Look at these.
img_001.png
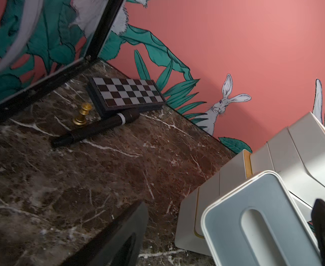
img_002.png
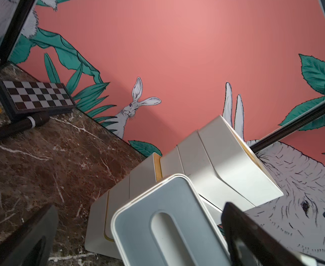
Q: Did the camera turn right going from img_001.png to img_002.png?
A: Yes
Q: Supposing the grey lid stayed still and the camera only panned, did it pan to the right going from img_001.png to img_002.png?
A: Yes
